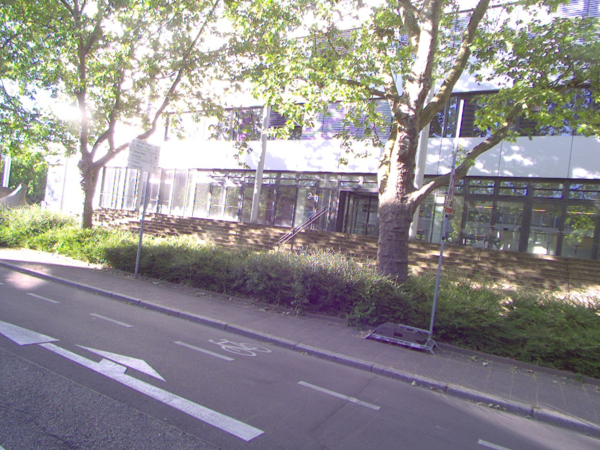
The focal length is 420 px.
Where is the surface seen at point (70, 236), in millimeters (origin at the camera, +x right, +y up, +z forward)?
(-7236, -339, 12769)

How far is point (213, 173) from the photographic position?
27.0m

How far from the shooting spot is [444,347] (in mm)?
7573

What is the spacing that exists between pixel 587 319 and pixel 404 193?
3.76 m

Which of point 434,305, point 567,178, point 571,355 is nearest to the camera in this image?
point 571,355

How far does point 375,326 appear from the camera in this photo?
822 cm

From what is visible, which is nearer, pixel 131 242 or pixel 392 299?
pixel 392 299

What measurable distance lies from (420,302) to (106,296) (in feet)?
21.5

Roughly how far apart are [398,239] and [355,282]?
4.05 feet

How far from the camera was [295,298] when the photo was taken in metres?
9.06

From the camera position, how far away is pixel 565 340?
7007 mm

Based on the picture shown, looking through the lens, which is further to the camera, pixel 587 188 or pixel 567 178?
pixel 587 188

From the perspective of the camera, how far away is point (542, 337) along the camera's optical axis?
7304 mm

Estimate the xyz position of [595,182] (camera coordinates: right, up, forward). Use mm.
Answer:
(11748, 1612, 18122)

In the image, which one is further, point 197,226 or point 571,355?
point 197,226

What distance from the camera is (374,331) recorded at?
8.07m

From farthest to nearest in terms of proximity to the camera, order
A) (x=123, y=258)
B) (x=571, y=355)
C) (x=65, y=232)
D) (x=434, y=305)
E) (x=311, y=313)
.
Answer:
(x=65, y=232), (x=123, y=258), (x=311, y=313), (x=434, y=305), (x=571, y=355)

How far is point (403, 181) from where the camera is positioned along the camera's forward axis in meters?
8.90

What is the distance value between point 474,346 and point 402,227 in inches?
98.8

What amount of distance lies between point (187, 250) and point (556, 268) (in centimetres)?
1156

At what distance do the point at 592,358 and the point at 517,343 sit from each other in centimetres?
100

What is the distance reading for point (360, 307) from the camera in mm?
8364

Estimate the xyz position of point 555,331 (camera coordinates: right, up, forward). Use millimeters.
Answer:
(4229, -1724, 7400)
